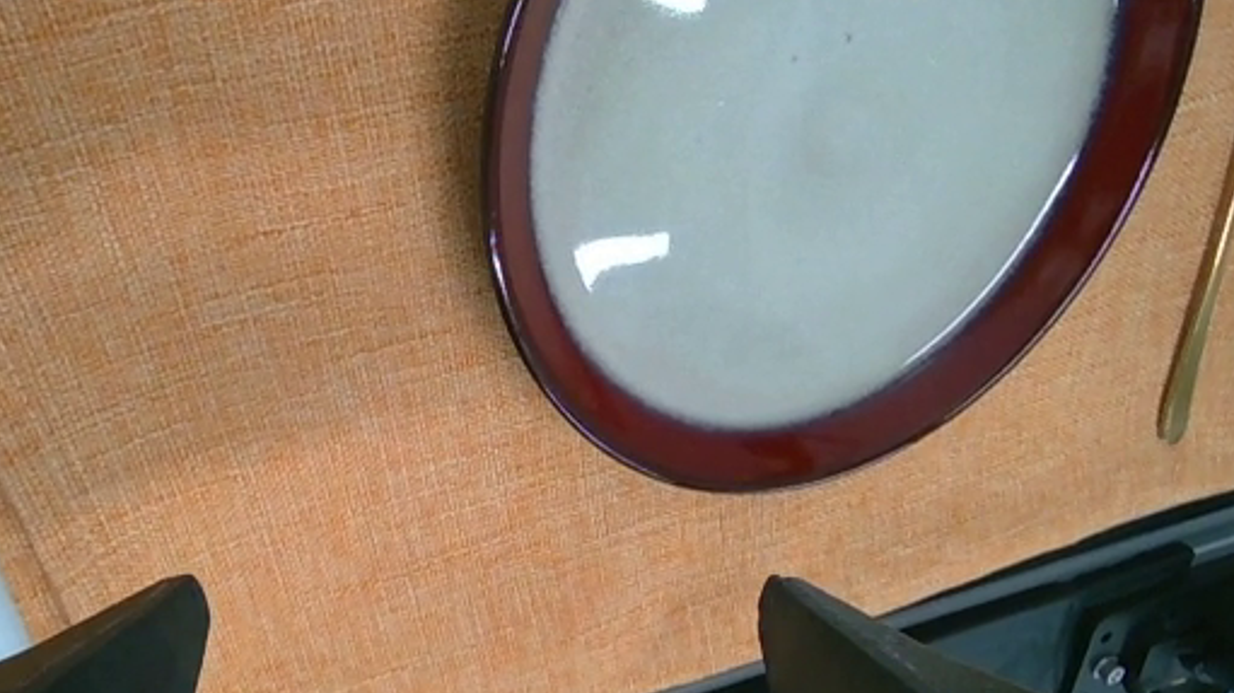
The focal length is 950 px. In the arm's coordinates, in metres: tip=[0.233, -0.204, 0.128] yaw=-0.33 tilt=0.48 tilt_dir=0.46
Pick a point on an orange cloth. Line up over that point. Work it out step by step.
Orange cloth: pixel (148, 146)
Spot straight below the gripper: (333, 343)
Offset right in the image: about -0.035 m
Offset up in the image: about 0.050 m
Image right, in the arm's axes = (cos(yaw), sin(yaw)) = (cos(-0.33), sin(-0.33)) = (0.946, -0.324)
Image up, in the arm's axes = (-sin(yaw), cos(yaw)) = (0.324, 0.946)
Move = offset right * image right + offset up * image up = -0.035 * (0.946, -0.324) + 0.050 * (0.324, 0.946) = (-0.017, 0.059) m
Goal = tip + move = (0.233, -0.204) + (-0.017, 0.059) = (0.216, -0.145) m
Distance to move = sqrt((-0.017)^2 + 0.059^2) = 0.061 m
Lined up before the move (within 0.02 m)? 0.061 >= 0.02, so no
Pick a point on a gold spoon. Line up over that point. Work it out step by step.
Gold spoon: pixel (1194, 336)
Spot straight below the gripper: (333, 343)
Offset right in the image: about 0.308 m
Offset up in the image: about -0.038 m
Image right, in the arm's axes = (cos(yaw), sin(yaw)) = (cos(-0.33), sin(-0.33)) = (0.946, -0.324)
Image up, in the arm's axes = (-sin(yaw), cos(yaw)) = (0.324, 0.946)
Move = offset right * image right + offset up * image up = 0.308 * (0.946, -0.324) + (-0.038) * (0.324, 0.946) = (0.279, -0.136) m
Goal = tip + move = (0.233, -0.204) + (0.279, -0.136) = (0.512, -0.340) m
Distance to move = sqrt(0.279^2 + (-0.136)^2) = 0.310 m
Lined up before the move (within 0.02 m)? 0.310 >= 0.02, so no
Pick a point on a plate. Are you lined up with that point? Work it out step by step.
Plate: pixel (824, 143)
Spot straight below the gripper: (333, 343)
Offset right in the image: about 0.130 m
Offset up in the image: about 0.041 m
Image right, in the arm's axes = (cos(yaw), sin(yaw)) = (cos(-0.33), sin(-0.33)) = (0.946, -0.324)
Image up, in the arm's axes = (-sin(yaw), cos(yaw)) = (0.324, 0.946)
Move = offset right * image right + offset up * image up = 0.130 * (0.946, -0.324) + 0.041 * (0.324, 0.946) = (0.136, -0.003) m
Goal = tip + move = (0.233, -0.204) + (0.136, -0.003) = (0.369, -0.207) m
Distance to move = sqrt(0.136^2 + (-0.003)^2) = 0.136 m
Lined up (within 0.02 m)? 0.136 >= 0.02, so no
